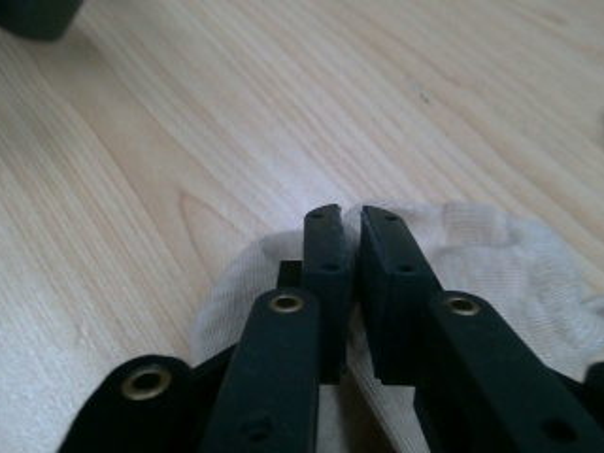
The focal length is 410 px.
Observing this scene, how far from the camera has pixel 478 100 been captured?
0.176 m

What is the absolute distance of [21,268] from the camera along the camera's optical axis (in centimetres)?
11.8

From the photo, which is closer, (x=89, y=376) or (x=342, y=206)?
(x=89, y=376)

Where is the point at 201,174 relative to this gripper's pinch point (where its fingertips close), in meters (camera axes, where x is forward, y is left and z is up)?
(0.029, 0.047, 0.024)

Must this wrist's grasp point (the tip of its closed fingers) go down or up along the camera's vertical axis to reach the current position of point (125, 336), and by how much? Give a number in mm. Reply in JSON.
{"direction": "down", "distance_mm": 23}

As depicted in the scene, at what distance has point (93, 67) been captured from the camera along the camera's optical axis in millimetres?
160

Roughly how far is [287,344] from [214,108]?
0.120m

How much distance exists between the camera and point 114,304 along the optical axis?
0.116 m

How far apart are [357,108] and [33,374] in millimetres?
138

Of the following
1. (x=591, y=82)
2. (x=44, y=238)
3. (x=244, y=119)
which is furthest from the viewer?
(x=591, y=82)

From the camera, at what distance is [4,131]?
0.141 meters

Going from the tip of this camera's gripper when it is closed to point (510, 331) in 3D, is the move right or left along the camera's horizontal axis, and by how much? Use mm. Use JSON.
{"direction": "right", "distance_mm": 18}

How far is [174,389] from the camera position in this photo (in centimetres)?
5.5

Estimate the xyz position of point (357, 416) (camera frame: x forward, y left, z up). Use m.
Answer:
(0.096, -0.013, -0.045)

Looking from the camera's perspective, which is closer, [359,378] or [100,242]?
[359,378]

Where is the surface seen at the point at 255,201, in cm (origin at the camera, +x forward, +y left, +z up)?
(13.8, 1.5, 0.9)

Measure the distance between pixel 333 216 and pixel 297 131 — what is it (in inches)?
2.75

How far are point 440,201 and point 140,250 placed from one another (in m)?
0.102

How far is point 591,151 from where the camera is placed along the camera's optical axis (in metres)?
0.169

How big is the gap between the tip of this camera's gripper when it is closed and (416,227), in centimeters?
2.2

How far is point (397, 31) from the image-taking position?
194 mm

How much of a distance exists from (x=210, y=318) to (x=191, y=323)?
0.042 ft

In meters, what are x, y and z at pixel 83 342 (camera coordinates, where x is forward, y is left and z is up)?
(0.110, 0.058, -0.031)

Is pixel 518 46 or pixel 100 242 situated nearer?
pixel 100 242

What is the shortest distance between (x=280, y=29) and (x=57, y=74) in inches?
3.63

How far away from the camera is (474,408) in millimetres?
49

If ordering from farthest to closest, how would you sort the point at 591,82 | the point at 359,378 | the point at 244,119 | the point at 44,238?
the point at 591,82 → the point at 244,119 → the point at 44,238 → the point at 359,378
